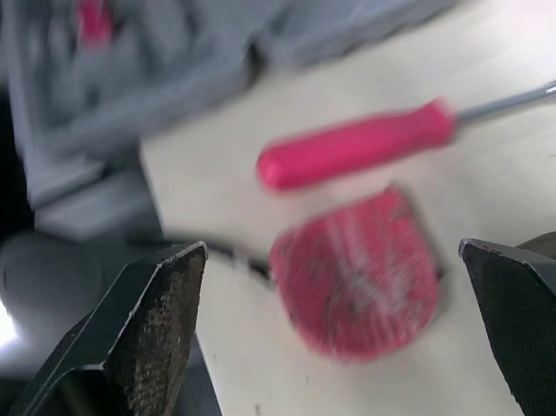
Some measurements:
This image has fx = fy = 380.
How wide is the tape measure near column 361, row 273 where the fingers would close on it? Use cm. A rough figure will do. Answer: About 5 cm.
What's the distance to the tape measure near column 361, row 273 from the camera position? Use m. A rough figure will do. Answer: It's 0.13 m away.
